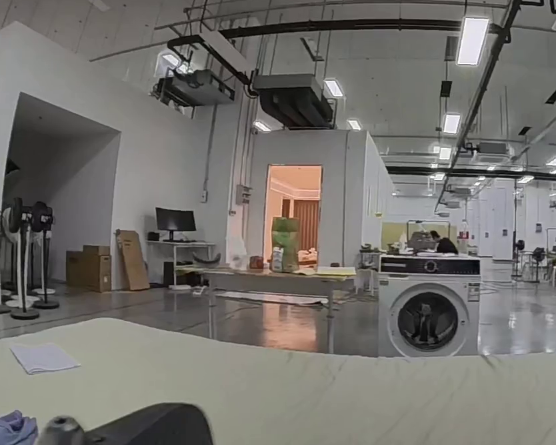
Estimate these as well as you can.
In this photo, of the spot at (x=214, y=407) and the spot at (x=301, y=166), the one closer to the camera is the spot at (x=214, y=407).
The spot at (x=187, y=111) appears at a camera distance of 747 cm.
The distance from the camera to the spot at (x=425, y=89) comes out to 848 cm.
